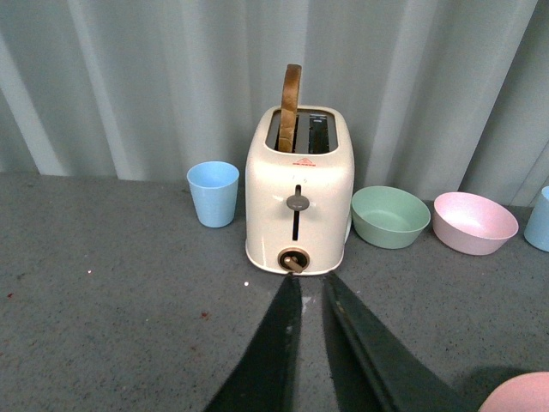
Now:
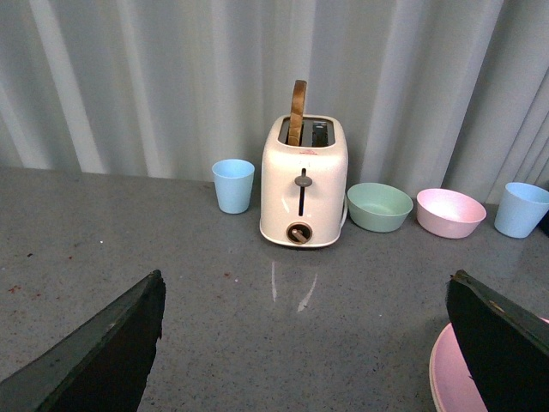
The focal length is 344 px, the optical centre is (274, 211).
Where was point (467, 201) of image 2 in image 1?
[495, 209]
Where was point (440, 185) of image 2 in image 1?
[459, 184]
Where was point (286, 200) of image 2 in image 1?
[277, 222]
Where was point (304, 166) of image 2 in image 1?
[299, 183]
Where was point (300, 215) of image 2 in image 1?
[294, 240]
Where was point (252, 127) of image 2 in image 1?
[236, 120]
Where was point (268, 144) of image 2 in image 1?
[254, 151]
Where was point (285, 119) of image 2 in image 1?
[275, 112]
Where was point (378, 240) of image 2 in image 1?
[388, 260]
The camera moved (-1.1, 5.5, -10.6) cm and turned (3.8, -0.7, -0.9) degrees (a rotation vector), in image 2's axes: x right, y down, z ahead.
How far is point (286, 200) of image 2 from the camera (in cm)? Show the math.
In image 1: (277, 222)
Lens distortion: small
Without the rotation = (277, 222) rotated by (-3.8, 0.7, 0.9) degrees = (281, 245)
Shift in y = 245 - 200 = 45 px
Pixels from centre = 245 - 211 = 34 px
Depth = (focal length * move down - pixels from centre * move ahead) / shift = (344 * 5.5 - 34 * (-10.6)) / 45 = (1892 - (-360.4)) / 45 = 2252.4 / 45 = 50.1 cm
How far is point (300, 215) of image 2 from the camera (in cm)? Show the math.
In image 1: (294, 240)
Lens distortion: small
Without the rotation = (294, 240) rotated by (-3.8, 0.7, 0.9) degrees = (298, 264)
Shift in y = 264 - 215 = 49 px
Pixels from centre = 264 - 211 = 53 px
Depth = (focal length * move down - pixels from centre * move ahead) / shift = (344 * 5.5 - 53 * (-10.6)) / 49 = (1892 - (-561.8)) / 49 = 2453.8 / 49 = 50.1 cm
